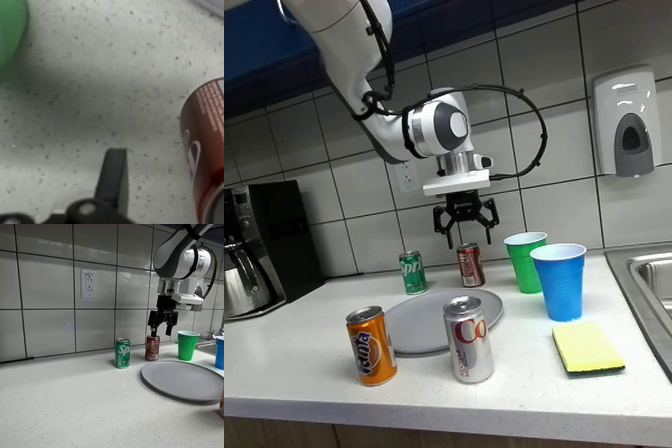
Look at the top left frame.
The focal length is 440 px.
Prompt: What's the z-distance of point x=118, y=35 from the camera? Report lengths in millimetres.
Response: 252 millimetres.

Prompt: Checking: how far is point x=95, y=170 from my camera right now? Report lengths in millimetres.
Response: 289 millimetres.

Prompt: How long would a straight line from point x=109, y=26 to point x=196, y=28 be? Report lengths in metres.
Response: 0.050 metres.

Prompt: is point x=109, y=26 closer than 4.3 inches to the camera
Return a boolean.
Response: False

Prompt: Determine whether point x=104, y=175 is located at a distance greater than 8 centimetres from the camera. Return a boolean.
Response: True

